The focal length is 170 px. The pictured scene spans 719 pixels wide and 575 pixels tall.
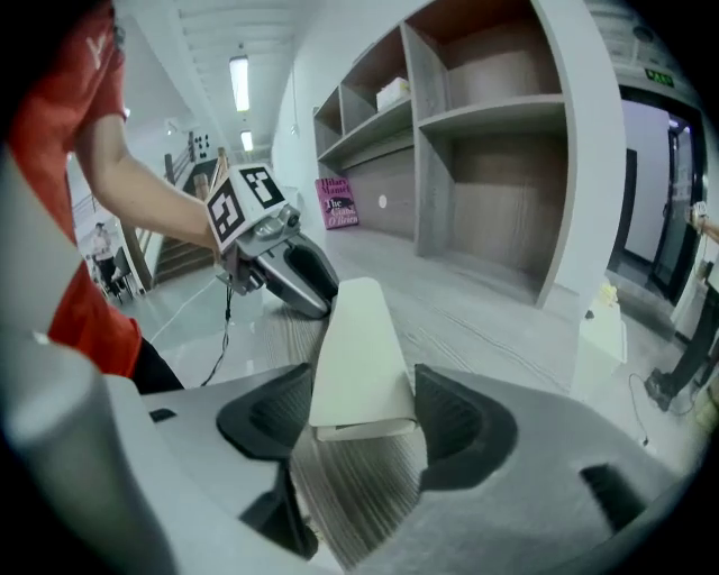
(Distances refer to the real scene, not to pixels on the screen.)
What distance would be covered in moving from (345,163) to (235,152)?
15.903 ft

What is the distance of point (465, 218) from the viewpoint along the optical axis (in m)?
0.356

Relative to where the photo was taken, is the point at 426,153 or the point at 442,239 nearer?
the point at 426,153

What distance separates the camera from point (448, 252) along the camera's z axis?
39.3cm

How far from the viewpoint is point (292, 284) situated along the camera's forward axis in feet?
0.585

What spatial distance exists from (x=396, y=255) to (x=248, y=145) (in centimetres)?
487.6

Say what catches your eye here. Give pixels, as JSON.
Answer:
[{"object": "case", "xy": [360, 349]}]

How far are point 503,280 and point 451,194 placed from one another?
0.769ft

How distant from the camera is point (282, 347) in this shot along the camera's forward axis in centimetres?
16.8

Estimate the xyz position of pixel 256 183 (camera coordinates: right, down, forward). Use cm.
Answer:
(-11.5, -10.8, 15.1)

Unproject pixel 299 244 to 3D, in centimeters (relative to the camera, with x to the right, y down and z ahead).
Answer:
(-8.6, -5.3, 22.1)

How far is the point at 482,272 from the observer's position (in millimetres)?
282

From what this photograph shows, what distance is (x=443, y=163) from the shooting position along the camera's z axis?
30.6cm

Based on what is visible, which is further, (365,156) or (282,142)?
(282,142)

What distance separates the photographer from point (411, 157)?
0.422 m

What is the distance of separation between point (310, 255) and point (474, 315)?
0.755 ft

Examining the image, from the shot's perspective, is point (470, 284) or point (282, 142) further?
point (282, 142)

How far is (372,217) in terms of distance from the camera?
706 mm
